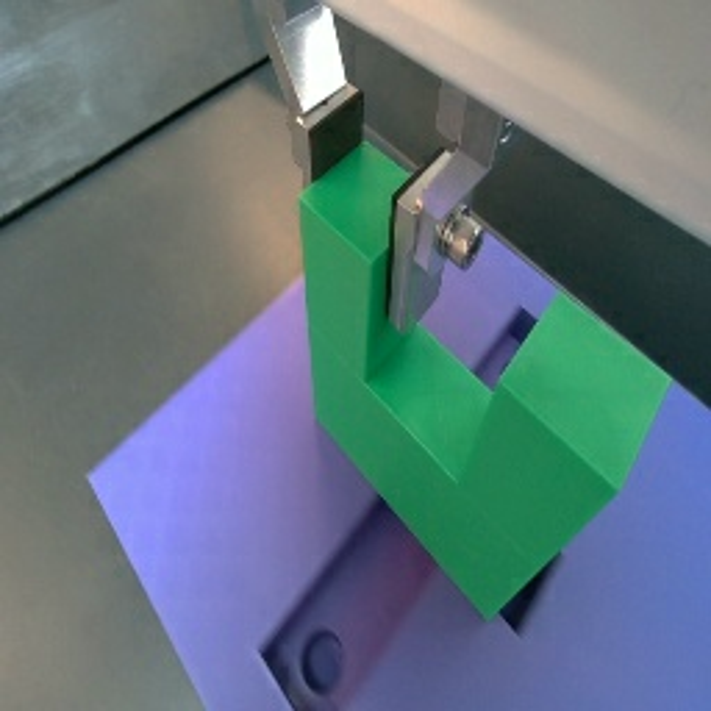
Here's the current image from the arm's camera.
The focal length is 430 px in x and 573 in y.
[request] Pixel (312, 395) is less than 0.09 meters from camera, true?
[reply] no
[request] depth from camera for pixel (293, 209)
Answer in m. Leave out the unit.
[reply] 0.348
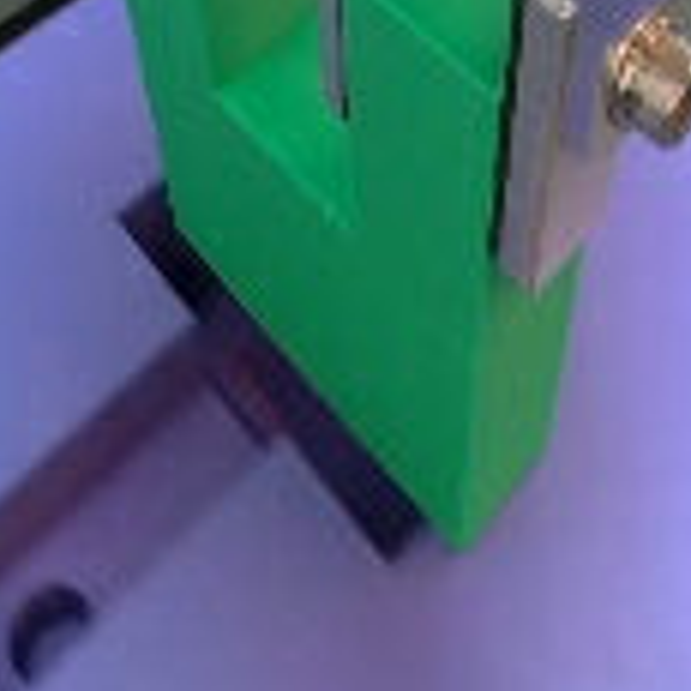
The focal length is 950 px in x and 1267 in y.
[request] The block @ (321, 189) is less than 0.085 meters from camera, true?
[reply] no
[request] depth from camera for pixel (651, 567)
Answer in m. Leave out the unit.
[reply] 0.197
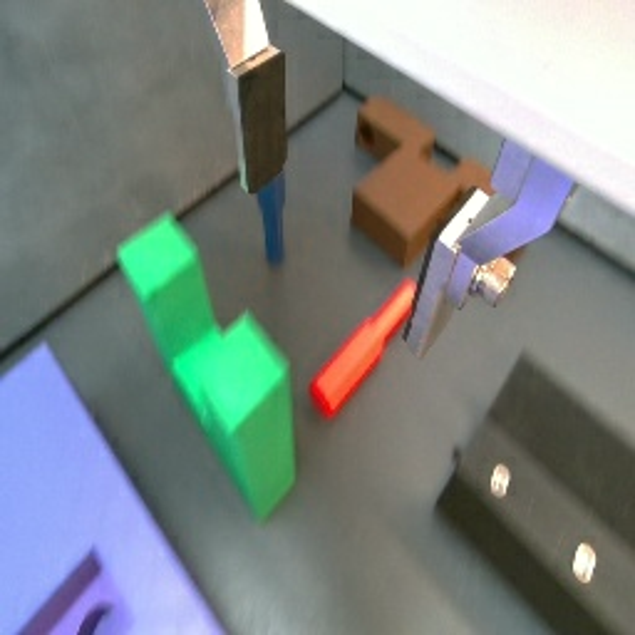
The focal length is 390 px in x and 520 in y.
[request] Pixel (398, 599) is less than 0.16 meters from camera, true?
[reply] no
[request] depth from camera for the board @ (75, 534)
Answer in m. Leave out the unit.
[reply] 0.176
